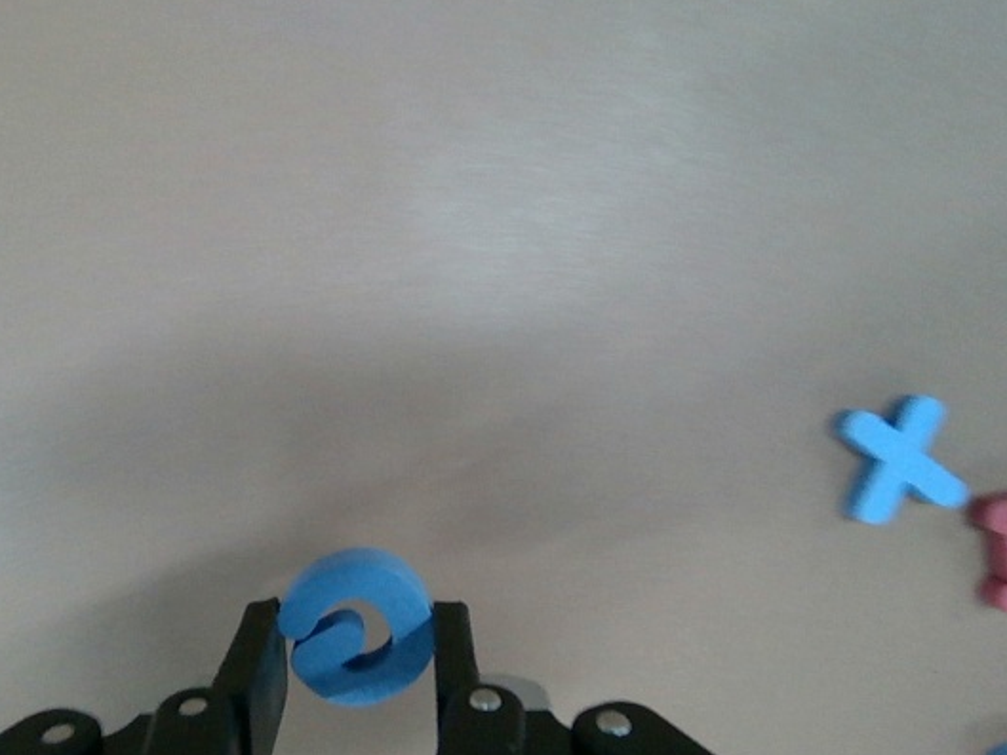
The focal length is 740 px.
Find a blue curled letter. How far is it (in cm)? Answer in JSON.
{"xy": [332, 664], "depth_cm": 14.3}
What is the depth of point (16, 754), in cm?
10.3
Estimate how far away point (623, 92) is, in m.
0.198
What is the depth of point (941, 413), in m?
0.204
